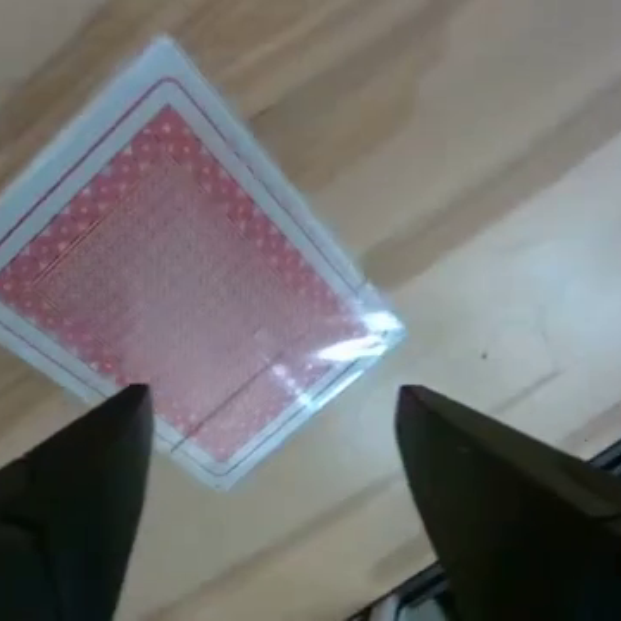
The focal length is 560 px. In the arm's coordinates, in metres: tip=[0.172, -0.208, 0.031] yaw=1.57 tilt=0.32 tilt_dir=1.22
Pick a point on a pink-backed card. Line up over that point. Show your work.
Pink-backed card: pixel (166, 283)
Where the gripper would land: (213, 310)
Offset right in the image: about -0.012 m
Offset up in the image: about 0.009 m
Image right, in the arm's axes = (cos(yaw), sin(yaw)) = (cos(1.57), sin(1.57)) = (0.001, 1.000)
Image up, in the arm's axes = (-sin(yaw), cos(yaw)) = (-1.000, 0.001)
Move = offset right * image right + offset up * image up = -0.012 * (0.001, 1.000) + 0.009 * (-1.000, 0.001) = (-0.009, -0.012) m
New position = tip + move = (0.172, -0.208) + (-0.009, -0.012) = (0.163, -0.220) m
Length of the move = sqrt((-0.009)^2 + (-0.012)^2) = 0.015 m
Already lined up (within 0.02 m)? 0.015 < 0.02, so yes
